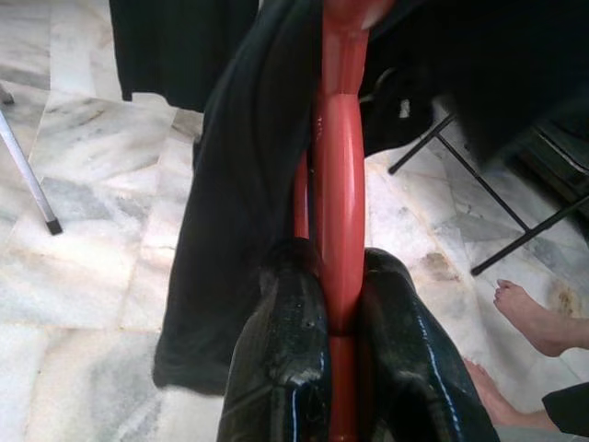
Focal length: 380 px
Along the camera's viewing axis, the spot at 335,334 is 7.4cm out.
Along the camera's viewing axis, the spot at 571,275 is 122.4cm out.
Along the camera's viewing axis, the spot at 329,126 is 7.8cm out.
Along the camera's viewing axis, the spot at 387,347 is 6.1cm out.
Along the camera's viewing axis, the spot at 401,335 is 6.2cm out.
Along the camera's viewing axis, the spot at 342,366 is 7.2cm out.
